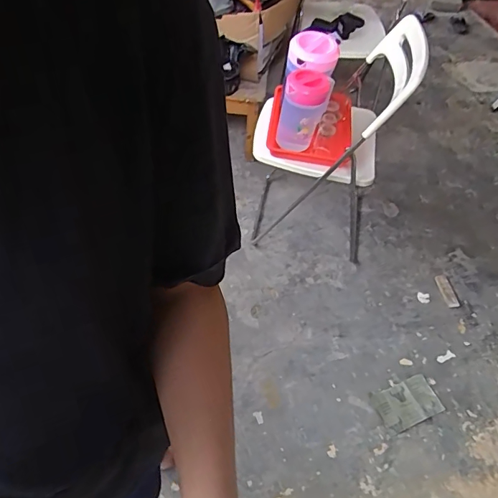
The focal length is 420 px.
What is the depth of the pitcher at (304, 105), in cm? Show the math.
Endpoints: (312, 70), (292, 151)
Actual size ≈ 26.4 cm
Apparent size = √((312 − 292)² + (151 − 70)²) = 83 px
Depth = focal length × actual size ÷ apparent size = 420 × 26.4 ÷ 83 = 133.6 cm
